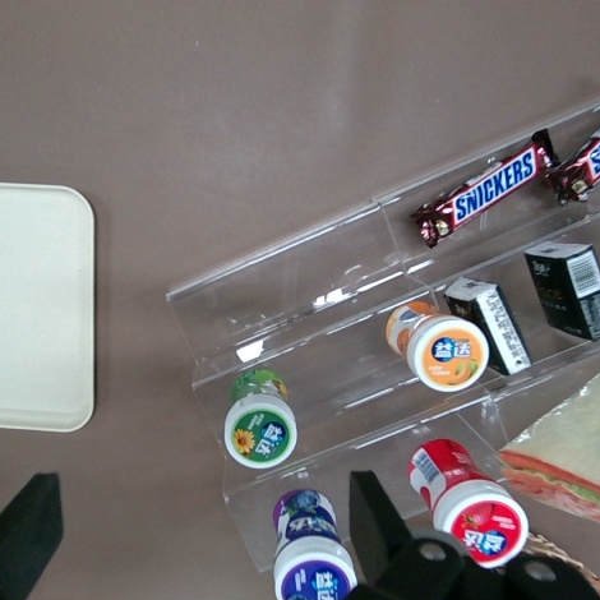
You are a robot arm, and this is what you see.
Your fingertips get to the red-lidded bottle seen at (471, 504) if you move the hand 15.6 cm right, 9.2 cm down and 14.5 cm forward.
